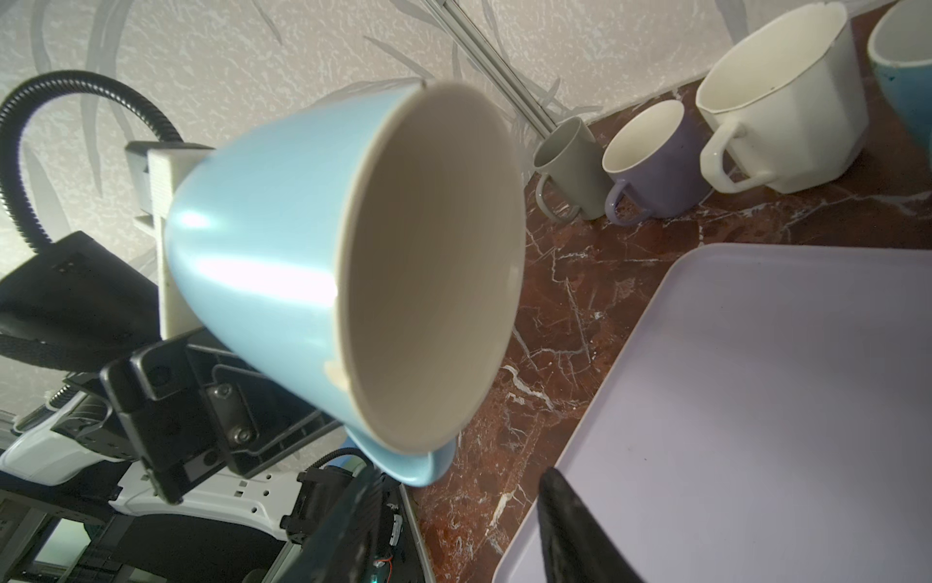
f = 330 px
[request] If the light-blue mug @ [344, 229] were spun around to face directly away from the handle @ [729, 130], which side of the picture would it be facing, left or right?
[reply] Left.
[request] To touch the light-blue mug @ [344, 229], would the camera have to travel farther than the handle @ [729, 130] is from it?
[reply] No.
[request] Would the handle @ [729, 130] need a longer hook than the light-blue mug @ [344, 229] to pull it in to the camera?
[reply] Yes.
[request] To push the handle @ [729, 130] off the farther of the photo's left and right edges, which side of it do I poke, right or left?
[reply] Right.
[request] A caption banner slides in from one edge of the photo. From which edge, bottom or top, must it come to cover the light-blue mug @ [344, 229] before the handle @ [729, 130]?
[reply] Bottom.
